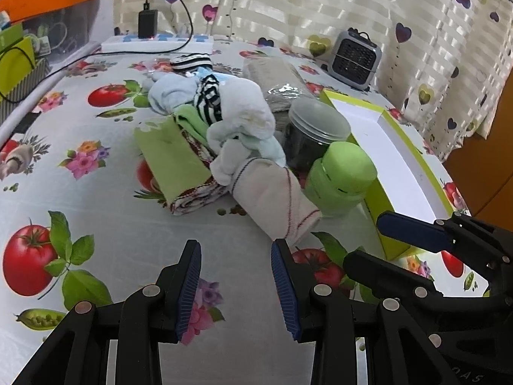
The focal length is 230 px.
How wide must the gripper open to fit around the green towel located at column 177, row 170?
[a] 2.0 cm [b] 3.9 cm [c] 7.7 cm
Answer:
b
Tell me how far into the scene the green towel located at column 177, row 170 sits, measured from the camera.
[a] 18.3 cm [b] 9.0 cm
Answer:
a
